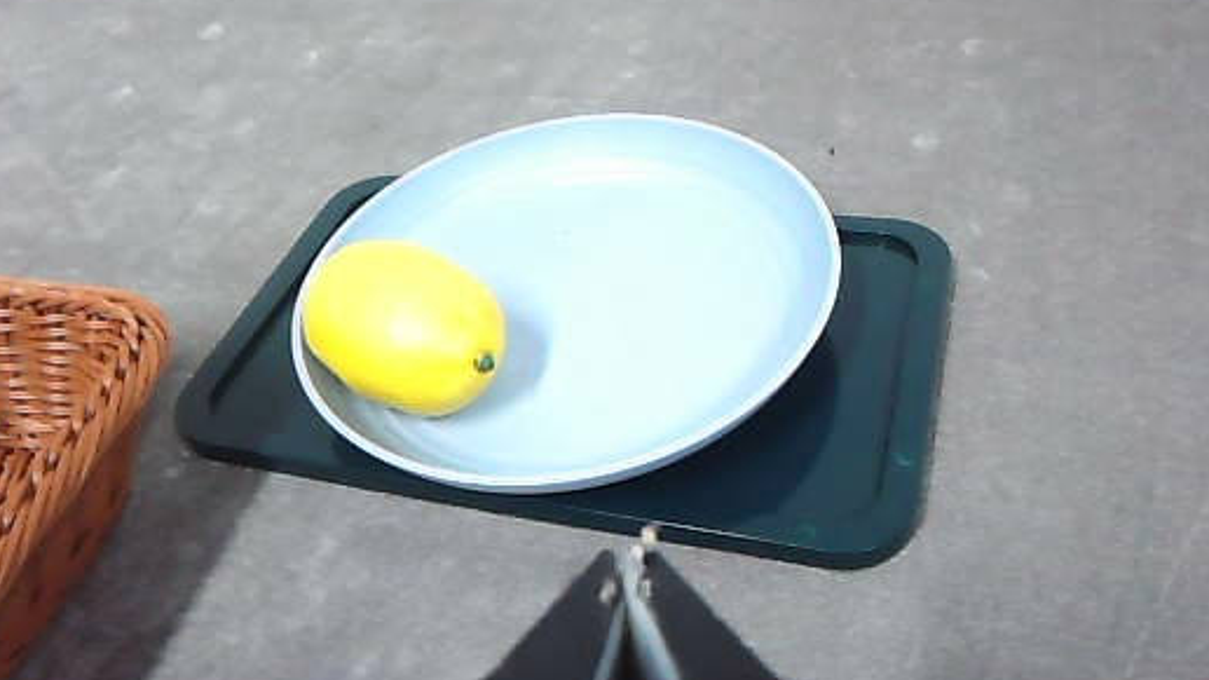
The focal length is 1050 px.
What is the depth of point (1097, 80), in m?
0.49
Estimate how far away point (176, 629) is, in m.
0.33
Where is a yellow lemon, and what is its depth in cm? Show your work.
Location: (404, 329)
Opposite edges: (313, 280), (495, 371)
Size in the image = √((495 - 313)² + (371 - 280)²) = 203 px
True size ≈ 7.0 cm
Depth = focal length · true size / size in the image = 1050 · 7.0 / 203 = 36.2 cm
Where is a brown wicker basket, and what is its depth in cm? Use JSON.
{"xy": [1, 451], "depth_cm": 38.5}
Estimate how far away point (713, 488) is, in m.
0.34
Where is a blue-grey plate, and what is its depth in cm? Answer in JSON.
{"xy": [657, 284], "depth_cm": 40.4}
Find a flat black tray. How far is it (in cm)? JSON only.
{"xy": [844, 451], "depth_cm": 34.6}
